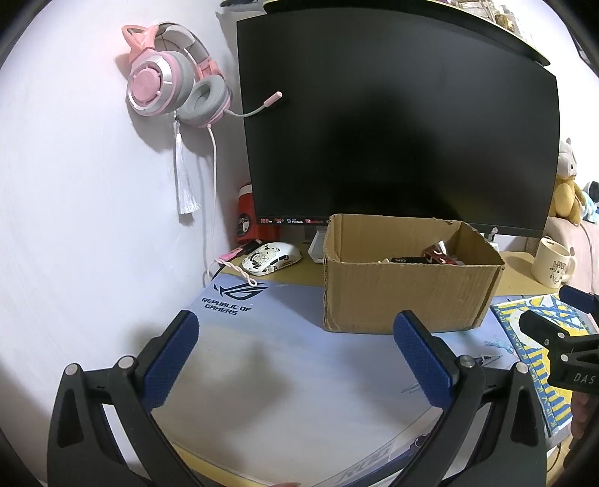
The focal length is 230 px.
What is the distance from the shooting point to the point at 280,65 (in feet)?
0.850

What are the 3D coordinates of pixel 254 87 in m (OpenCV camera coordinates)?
(-0.062, -0.237, 0.282)

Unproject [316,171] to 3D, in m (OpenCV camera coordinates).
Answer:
(0.031, -0.114, 0.336)

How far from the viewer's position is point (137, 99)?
7.88 inches

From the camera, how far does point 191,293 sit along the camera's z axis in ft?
1.297

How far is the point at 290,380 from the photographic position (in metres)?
0.216

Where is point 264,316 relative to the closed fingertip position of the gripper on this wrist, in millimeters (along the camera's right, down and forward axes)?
(-44, 63, 182)

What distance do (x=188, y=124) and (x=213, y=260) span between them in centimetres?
27.7

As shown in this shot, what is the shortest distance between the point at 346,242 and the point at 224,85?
13.08 inches

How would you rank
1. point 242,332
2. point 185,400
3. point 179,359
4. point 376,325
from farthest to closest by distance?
1. point 242,332
2. point 376,325
3. point 185,400
4. point 179,359

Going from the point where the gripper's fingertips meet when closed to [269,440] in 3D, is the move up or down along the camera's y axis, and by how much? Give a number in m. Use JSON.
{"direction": "down", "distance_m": 0.137}

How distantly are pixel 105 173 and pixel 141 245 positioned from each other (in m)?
0.119

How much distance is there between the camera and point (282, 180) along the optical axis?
35.3cm

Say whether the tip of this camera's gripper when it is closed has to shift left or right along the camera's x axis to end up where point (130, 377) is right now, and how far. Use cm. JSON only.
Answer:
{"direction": "left", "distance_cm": 5.5}

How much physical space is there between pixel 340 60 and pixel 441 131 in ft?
0.589

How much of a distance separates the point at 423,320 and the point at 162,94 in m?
0.415

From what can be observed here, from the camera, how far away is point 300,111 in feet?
0.962

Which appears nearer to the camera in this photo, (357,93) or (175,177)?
(357,93)

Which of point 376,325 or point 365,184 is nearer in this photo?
point 376,325

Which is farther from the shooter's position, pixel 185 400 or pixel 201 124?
pixel 201 124

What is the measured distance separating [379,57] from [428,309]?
0.338m

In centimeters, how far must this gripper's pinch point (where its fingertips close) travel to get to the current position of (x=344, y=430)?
14.0

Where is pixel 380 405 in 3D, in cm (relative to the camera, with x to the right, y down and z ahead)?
(8.2, 15.5, 17.5)

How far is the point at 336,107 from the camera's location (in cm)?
28.1

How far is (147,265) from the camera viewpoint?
293 mm

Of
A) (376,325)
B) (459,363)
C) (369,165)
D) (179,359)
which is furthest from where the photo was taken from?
(369,165)

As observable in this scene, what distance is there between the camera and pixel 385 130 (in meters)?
0.284
